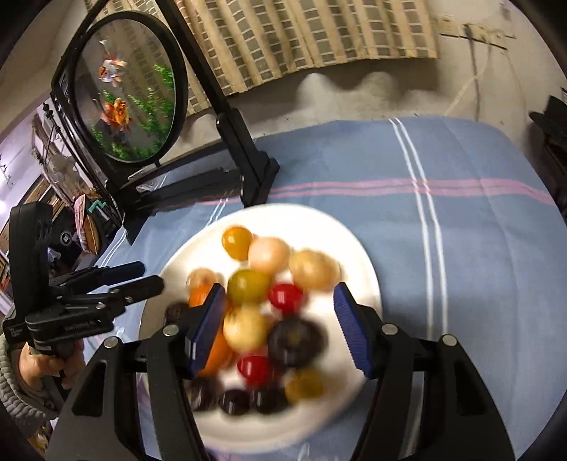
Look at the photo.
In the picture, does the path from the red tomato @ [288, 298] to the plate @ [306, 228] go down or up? up
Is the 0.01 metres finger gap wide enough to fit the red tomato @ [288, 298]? nope
